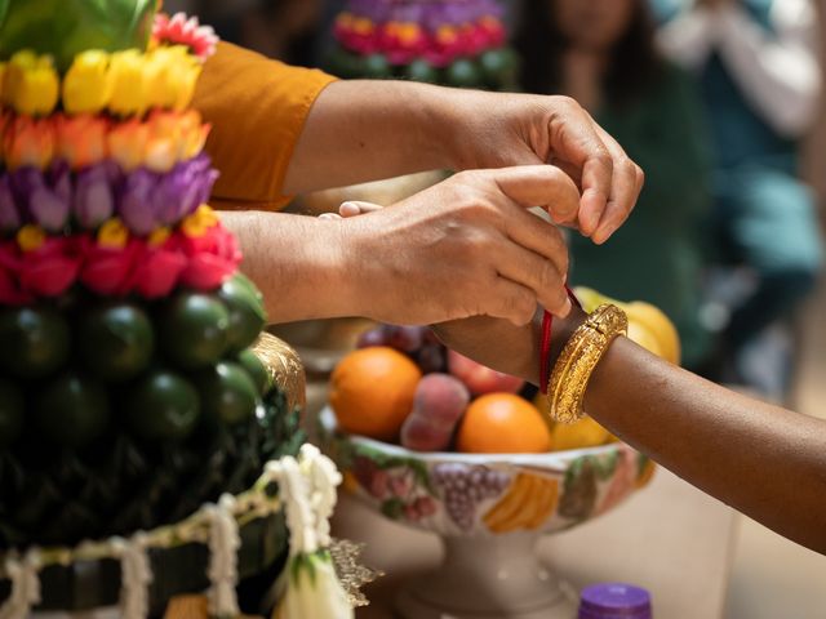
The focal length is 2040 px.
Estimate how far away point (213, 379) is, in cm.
102.3
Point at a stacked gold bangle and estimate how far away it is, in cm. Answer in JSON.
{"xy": [582, 361], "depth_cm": 133.8}
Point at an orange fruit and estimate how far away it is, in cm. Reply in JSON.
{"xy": [374, 391], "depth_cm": 147.3}
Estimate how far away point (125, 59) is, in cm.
102.5
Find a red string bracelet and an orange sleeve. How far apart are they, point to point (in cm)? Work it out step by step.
Red string bracelet: at (547, 342), depth ≈ 135.7 cm
Orange sleeve: at (253, 123), depth ≈ 148.6 cm
Gap across the image ≈ 25.9 cm
Depth gap = 148.6 − 135.7 = 12.9 cm
Total distance = √(gap across the image² + depth gap²) = √(25.9² + 12.9²) = 28.9 cm
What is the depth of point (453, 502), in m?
1.419
